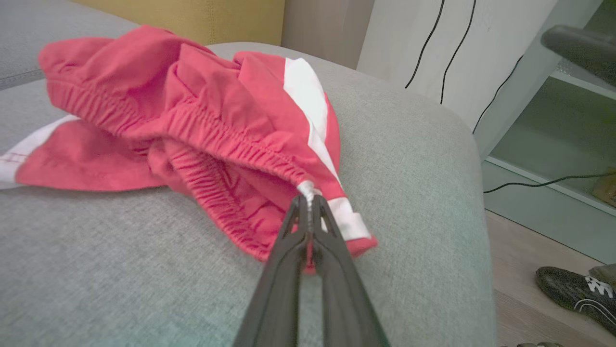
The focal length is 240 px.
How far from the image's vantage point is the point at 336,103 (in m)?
0.28

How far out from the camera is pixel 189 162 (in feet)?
0.39

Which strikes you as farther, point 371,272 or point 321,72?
point 321,72

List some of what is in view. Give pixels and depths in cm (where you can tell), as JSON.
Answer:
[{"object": "dark shoe", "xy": [573, 291]}, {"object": "pale wall", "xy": [394, 38], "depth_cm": 86.8}]

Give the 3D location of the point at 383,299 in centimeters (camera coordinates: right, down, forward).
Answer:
(4.1, 6.2, 12.6)

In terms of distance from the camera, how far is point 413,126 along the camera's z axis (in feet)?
0.96

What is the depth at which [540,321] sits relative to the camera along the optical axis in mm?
540

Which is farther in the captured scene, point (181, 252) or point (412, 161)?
point (412, 161)

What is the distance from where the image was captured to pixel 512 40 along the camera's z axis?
709mm

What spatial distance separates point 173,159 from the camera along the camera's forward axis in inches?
4.61

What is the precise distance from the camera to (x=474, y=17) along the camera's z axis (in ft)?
2.40

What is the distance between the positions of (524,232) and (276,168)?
1.00 meters

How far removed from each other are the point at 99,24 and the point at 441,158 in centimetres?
66.8

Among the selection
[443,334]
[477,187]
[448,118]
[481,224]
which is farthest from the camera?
[448,118]

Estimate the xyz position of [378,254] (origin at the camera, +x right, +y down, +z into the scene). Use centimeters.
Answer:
(4.4, 4.3, 14.5)

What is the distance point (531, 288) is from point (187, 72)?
35.08 inches

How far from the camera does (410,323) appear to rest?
122 mm

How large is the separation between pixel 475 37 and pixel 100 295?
1.07m
